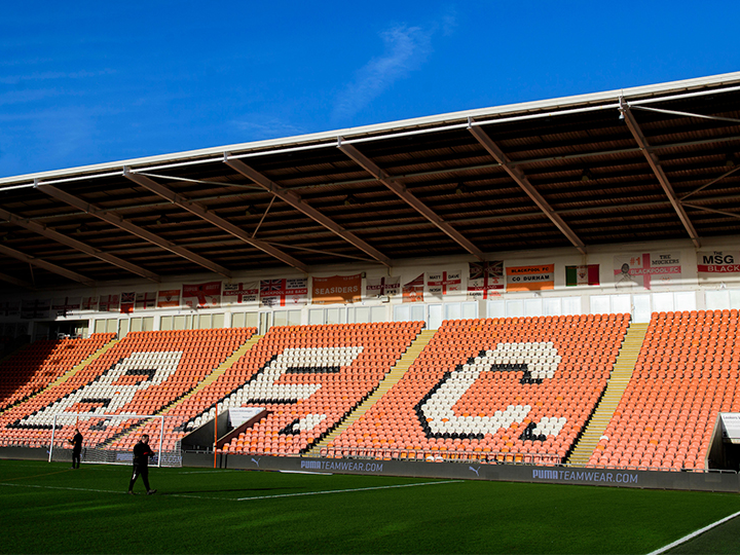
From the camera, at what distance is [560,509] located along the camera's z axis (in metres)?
13.9

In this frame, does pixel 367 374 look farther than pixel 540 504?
Yes

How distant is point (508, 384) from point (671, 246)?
34.3ft

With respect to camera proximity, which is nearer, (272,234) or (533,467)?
(533,467)

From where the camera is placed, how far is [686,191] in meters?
27.8

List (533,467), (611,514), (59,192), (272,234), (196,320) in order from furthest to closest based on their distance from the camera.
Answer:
(196,320) → (272,234) → (59,192) → (533,467) → (611,514)

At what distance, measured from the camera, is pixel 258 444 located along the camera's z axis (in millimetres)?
28766

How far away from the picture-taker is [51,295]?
46644 mm

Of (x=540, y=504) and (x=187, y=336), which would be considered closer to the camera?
(x=540, y=504)

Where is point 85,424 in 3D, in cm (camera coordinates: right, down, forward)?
(-1316, 683, 3384)

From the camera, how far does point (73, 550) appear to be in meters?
8.38

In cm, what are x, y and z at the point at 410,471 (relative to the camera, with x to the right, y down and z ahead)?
(134, 640, 2407)

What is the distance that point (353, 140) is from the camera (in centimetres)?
2455

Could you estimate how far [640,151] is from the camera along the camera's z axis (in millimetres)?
24530

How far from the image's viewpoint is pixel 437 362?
33.0 meters

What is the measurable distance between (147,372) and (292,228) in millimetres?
11823

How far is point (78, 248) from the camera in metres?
37.2

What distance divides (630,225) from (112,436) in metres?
24.5

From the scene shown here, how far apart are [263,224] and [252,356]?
25.1 feet

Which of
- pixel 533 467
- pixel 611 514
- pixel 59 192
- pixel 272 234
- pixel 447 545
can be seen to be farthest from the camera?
pixel 272 234

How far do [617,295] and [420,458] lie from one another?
14.1 m

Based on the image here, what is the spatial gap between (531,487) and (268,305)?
23994 millimetres

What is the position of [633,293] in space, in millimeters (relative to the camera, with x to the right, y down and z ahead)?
(12176, 736, 33571)
